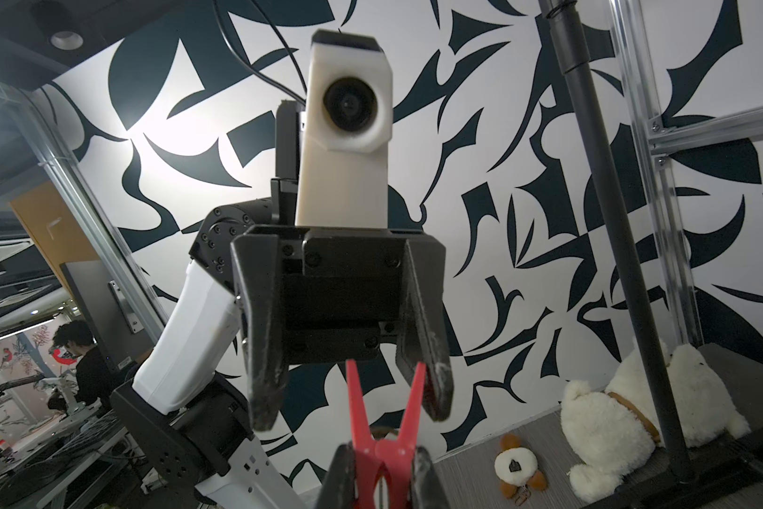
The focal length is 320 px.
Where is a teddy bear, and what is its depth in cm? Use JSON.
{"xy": [518, 471], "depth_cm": 55.1}
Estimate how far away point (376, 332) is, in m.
0.181
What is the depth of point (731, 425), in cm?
45.0
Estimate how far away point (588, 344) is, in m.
0.703
